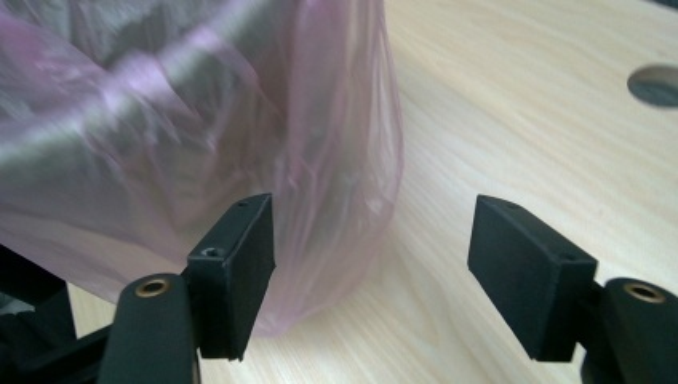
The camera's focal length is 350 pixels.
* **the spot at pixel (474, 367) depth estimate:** 22.2 centimetres
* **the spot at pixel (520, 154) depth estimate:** 28.4 centimetres
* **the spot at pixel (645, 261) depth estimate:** 22.7 centimetres
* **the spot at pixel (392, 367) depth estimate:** 23.3 centimetres
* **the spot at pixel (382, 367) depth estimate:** 23.4 centimetres
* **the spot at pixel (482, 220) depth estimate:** 9.7 centimetres
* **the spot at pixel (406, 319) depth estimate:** 24.6 centimetres
